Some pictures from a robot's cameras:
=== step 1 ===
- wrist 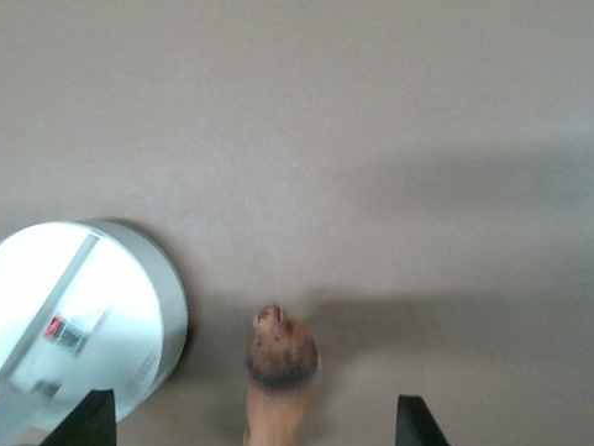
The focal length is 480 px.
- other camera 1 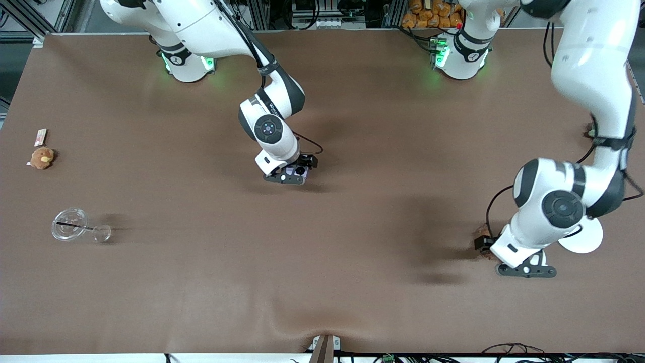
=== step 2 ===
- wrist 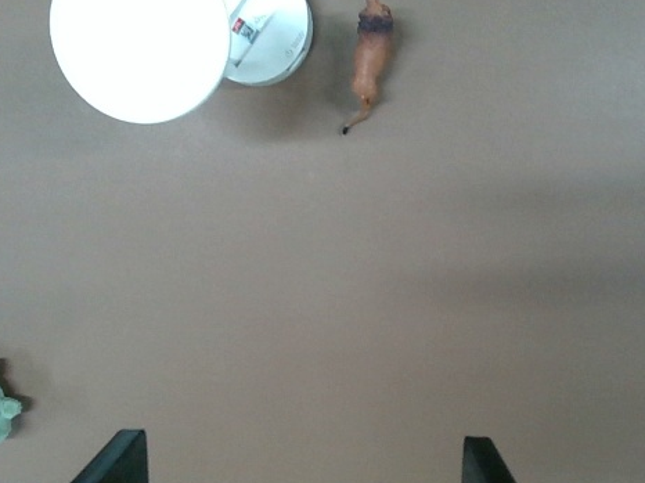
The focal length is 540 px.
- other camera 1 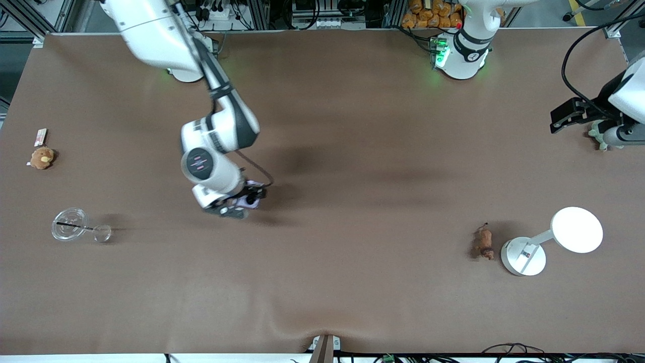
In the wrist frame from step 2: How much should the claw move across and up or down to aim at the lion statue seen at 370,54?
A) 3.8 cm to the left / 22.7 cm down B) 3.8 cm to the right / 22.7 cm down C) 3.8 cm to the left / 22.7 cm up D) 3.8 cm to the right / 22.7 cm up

D) 3.8 cm to the right / 22.7 cm up

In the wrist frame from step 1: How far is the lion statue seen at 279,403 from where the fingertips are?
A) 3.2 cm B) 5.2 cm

B) 5.2 cm

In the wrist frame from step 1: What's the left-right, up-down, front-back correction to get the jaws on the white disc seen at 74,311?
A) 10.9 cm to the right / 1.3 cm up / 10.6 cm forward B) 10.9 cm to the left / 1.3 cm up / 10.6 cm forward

B) 10.9 cm to the left / 1.3 cm up / 10.6 cm forward

